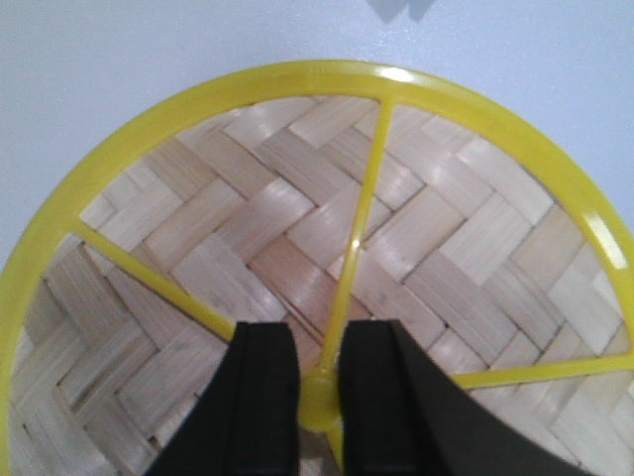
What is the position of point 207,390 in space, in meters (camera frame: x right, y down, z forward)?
(-0.019, 0.029, 0.088)

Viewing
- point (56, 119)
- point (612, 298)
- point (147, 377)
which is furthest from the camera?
point (56, 119)

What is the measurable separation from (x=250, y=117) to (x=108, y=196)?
5.4cm

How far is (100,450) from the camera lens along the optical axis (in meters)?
0.135

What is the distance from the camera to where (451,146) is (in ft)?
0.558

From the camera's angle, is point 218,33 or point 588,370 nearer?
point 588,370

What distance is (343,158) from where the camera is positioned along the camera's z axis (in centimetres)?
16.3

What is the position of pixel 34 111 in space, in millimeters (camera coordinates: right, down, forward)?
(-181, -74, 319)

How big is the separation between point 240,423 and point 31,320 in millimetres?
103

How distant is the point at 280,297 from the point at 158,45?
254 mm

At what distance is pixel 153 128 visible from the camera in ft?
0.546

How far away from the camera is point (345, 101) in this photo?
172mm

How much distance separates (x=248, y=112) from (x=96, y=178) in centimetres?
5.5

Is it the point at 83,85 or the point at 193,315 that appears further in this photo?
the point at 83,85

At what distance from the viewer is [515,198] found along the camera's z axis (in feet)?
0.546

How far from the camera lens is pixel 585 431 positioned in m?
0.144

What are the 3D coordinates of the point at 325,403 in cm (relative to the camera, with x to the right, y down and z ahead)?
(0.3, 4.2, 11.6)

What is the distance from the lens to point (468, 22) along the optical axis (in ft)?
1.114

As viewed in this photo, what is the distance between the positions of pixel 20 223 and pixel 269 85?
21.9 cm

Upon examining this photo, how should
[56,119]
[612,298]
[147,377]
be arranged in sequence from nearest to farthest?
[147,377], [612,298], [56,119]

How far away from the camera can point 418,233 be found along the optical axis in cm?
15.7

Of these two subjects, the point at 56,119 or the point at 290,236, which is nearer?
the point at 290,236
